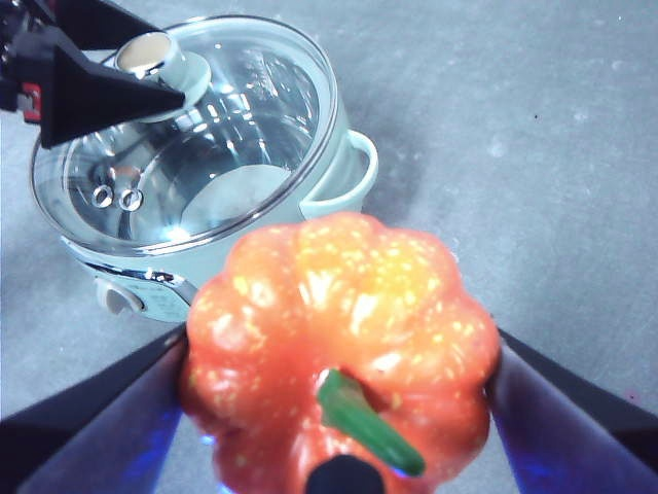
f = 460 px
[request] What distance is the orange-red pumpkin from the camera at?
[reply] 0.094 m
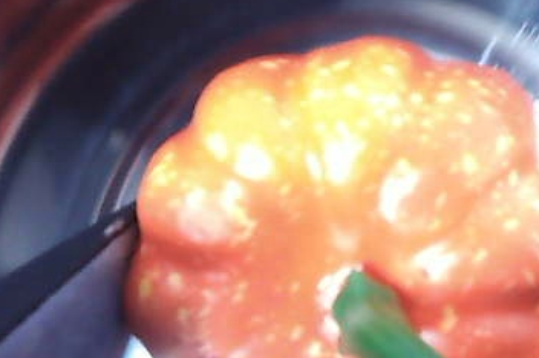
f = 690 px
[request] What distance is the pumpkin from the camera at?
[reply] 0.103 m
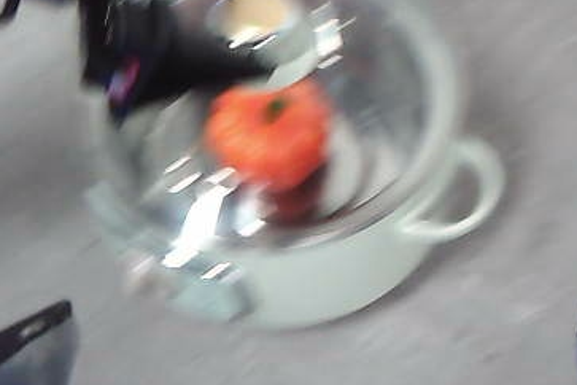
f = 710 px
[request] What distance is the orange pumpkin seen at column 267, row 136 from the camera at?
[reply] 0.458 m
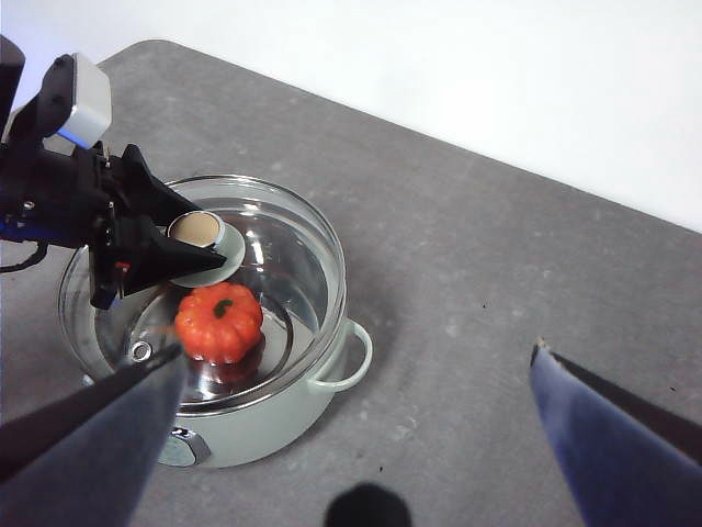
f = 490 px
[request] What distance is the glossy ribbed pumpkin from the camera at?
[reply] 0.456 m
